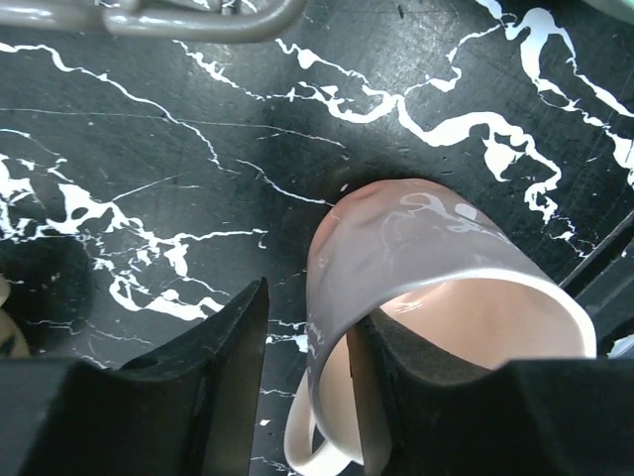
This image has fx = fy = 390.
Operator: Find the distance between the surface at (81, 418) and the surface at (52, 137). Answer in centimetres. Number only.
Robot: 16.9
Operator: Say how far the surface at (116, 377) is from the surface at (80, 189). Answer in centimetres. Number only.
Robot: 16.4
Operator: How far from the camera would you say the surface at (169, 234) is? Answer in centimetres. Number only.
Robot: 18.9
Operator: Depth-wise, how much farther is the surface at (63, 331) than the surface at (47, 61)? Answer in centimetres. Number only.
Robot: 6.4
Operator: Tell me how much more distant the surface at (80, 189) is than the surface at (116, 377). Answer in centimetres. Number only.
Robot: 13.5
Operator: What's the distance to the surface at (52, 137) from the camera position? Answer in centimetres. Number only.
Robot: 16.5
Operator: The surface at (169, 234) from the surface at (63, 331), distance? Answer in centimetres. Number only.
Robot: 9.2
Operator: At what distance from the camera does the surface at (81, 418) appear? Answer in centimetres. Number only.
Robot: 3.6
